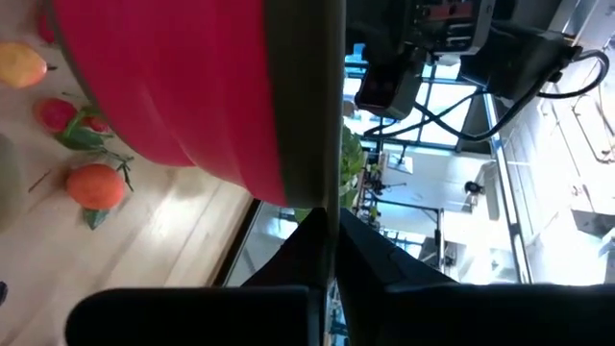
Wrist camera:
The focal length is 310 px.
1. How far off is the spot at (529, 135) from whoever took this picture, in cm? No need to be exact. Don't use digits.
Three hundred eighty-eight centimetres.
2. How far off is the spot at (527, 253) from whoever took this picture, in cm? No need to be exact. Don't use digits.
Three hundred thirty-six centimetres.
3. How far off is the spot at (379, 216) from whoever took this picture, in cm? No need to be exact. Don't use digits.
Four hundred forty-two centimetres.
